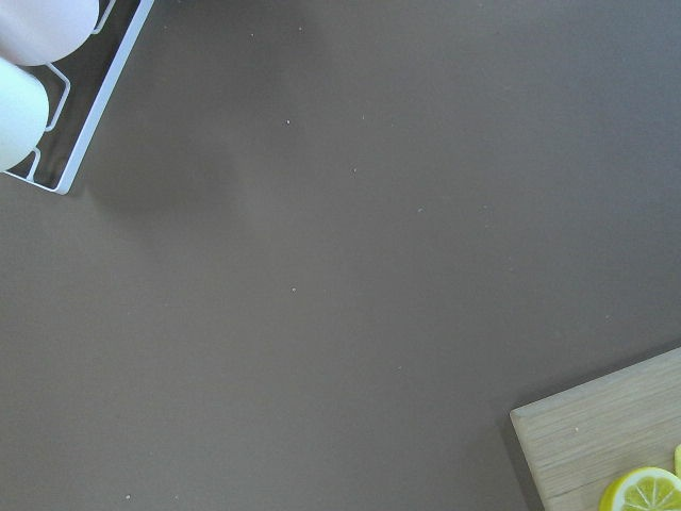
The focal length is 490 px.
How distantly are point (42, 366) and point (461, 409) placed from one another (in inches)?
13.25

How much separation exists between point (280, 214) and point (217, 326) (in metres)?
0.103

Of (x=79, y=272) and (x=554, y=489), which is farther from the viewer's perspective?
(x=79, y=272)

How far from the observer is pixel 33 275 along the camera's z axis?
1.318ft

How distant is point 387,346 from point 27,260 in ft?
0.988

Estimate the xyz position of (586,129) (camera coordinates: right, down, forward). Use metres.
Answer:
(0.198, -0.104, 0.399)

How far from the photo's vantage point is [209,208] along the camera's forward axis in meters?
0.402

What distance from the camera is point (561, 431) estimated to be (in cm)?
37.6

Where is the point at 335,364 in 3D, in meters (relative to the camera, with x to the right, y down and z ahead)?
(-0.004, 0.084, 0.393)

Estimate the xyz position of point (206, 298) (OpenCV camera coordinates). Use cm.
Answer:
(-10.8, 3.2, 39.7)

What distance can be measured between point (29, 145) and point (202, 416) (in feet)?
0.756

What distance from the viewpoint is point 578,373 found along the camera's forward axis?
0.388 metres

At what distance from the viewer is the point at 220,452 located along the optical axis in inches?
15.37

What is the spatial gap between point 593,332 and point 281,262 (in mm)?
253

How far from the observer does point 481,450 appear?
387mm

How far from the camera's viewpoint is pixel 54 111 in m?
0.402

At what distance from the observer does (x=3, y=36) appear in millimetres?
303

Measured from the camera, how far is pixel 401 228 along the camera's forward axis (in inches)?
15.65

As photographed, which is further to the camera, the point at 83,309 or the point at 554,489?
the point at 83,309

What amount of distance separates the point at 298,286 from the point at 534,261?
0.621 feet
